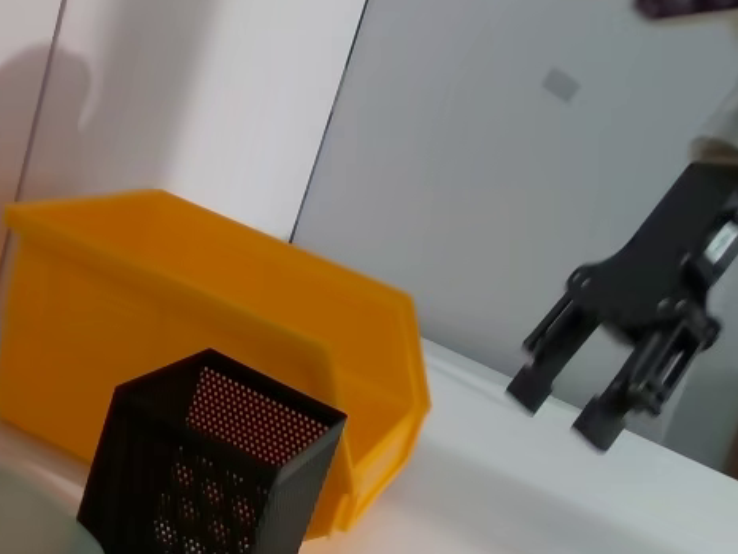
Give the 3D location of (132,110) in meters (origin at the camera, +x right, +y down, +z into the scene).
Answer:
(-0.155, -0.110, 0.644)

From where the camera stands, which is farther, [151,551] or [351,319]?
[351,319]

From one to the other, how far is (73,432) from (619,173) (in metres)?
0.538

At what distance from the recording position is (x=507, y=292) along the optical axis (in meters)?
0.902

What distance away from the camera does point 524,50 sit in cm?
86.4

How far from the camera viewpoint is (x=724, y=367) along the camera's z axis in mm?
2632

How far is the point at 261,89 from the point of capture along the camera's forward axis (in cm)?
78.7

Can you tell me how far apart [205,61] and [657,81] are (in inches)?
15.38

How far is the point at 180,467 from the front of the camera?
1.174ft

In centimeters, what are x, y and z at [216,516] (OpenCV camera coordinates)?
(-5.5, 8.7, 35.6)

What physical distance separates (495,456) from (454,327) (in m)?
0.243

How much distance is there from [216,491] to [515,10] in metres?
0.626

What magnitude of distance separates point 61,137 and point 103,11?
7.9 centimetres

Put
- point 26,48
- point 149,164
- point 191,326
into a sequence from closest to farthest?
point 191,326, point 26,48, point 149,164

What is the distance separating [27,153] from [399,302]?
0.231m

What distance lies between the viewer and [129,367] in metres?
0.488

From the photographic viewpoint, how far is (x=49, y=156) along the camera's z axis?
0.586 metres

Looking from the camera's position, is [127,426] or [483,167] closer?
[127,426]

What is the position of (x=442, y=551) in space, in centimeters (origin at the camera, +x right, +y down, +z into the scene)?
(4.1, 15.5, 54.9)

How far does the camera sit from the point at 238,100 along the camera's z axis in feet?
2.499

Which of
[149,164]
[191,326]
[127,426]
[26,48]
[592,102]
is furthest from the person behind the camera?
[592,102]

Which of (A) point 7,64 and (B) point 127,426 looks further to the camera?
(A) point 7,64

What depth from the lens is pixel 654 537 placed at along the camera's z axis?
25.77 inches
